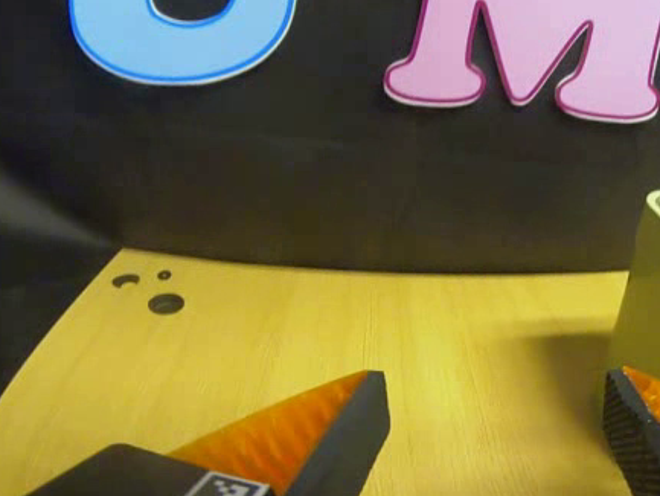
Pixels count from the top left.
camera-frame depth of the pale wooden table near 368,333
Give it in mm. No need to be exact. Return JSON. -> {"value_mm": 638}
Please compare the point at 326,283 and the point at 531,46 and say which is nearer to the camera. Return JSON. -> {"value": "point at 531,46"}
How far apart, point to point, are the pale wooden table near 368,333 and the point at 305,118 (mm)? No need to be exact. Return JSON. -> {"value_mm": 317}
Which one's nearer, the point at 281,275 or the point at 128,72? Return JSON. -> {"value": "point at 128,72"}
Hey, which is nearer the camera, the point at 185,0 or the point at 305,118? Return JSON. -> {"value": "point at 185,0"}
